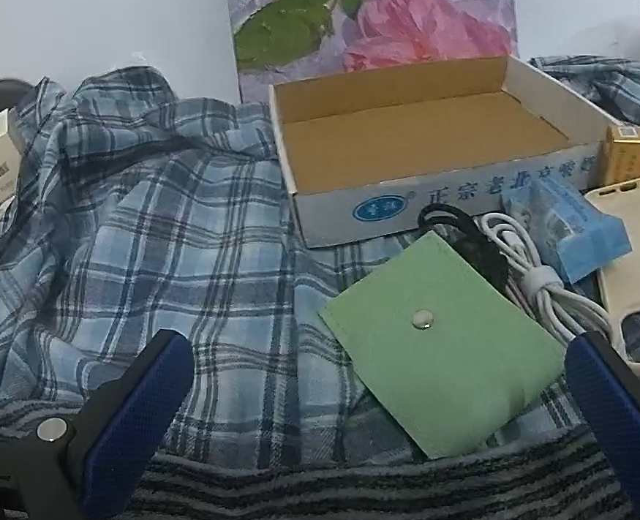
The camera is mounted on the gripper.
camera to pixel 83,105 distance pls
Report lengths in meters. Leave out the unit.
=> 0.345
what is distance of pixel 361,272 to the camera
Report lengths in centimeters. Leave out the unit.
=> 24.9
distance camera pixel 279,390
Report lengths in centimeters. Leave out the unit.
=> 19.3
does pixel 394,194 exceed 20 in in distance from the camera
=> No.
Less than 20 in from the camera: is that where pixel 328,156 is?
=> Yes.
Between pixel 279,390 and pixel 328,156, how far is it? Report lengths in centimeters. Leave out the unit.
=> 20.4
